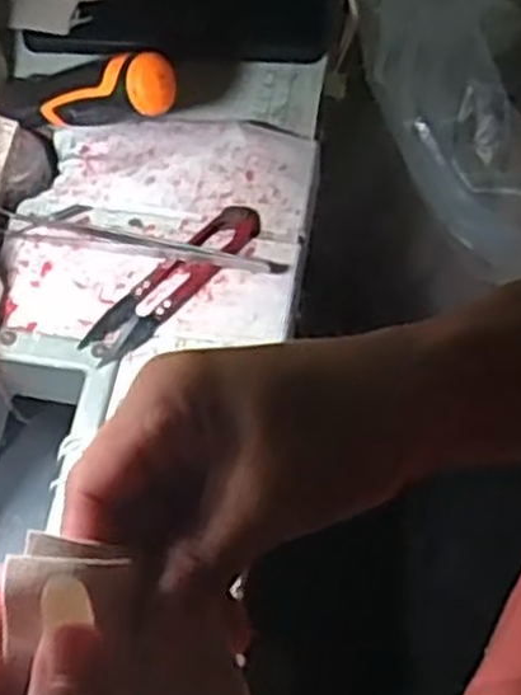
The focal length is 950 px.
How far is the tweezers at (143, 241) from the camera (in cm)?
46.6
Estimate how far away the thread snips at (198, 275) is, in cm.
45.8
